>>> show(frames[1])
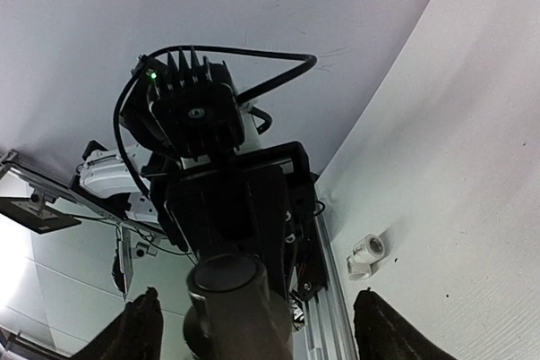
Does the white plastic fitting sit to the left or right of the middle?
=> right
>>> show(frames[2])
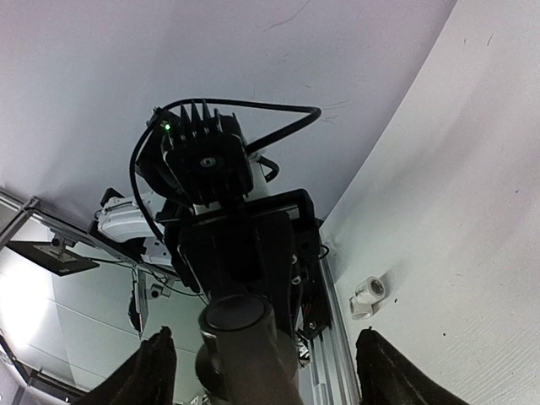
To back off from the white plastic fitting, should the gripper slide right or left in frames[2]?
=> left
